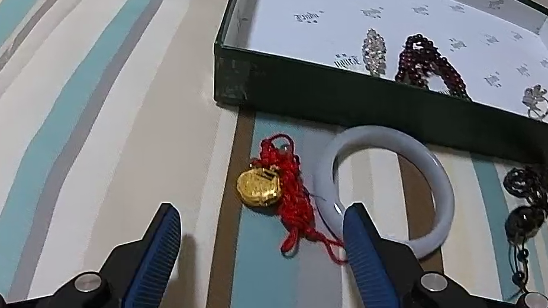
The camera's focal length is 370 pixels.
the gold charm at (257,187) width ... 1.8 centimetres
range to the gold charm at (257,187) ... 14.4 centimetres
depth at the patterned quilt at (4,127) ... 14.8 centimetres
